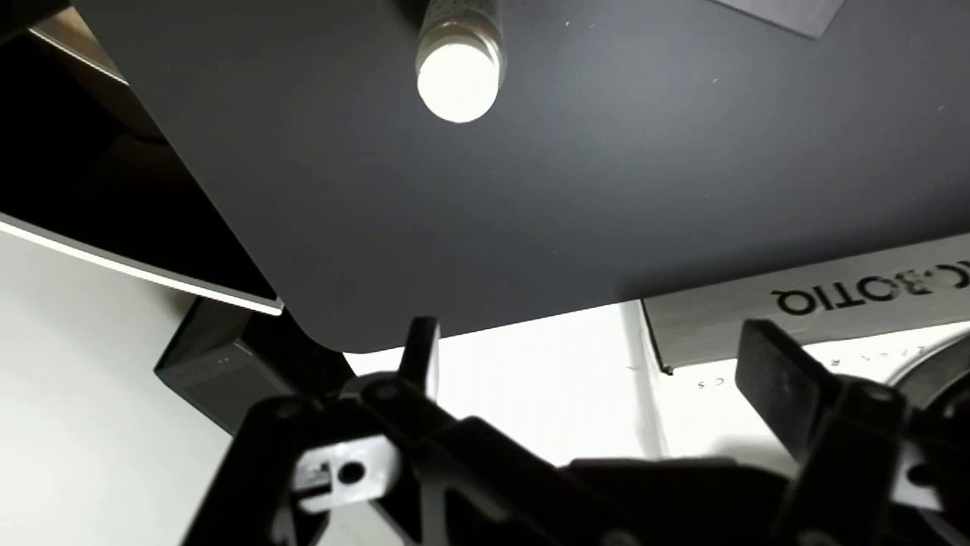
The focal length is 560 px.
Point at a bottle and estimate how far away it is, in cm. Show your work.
Pixel: (459, 63)
Opposite edges: (415, 61), (505, 61)
Apparent size = 505 − 415 = 90 px
Physical size ≈ 4.6 cm
Depth = focal length × physical size ÷ apparent size = 560 × 4.6 ÷ 90 = 28.6 cm
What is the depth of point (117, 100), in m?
1.198
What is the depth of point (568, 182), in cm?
43.9
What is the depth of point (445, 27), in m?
0.283
